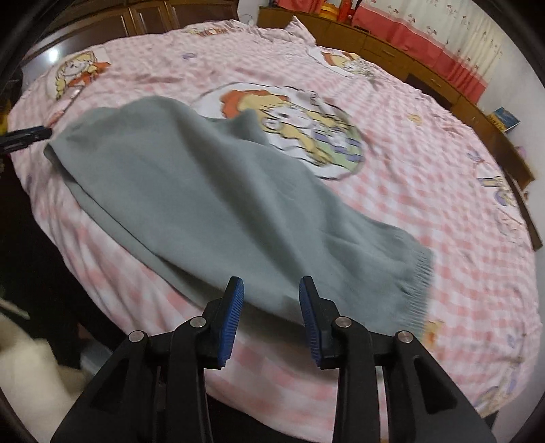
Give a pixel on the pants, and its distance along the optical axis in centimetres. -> 211,201, 19.6 cm
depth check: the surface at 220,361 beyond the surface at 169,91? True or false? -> false
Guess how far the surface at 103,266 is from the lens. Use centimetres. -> 16.2
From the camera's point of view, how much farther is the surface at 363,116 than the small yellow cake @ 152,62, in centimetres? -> no small yellow cake in view
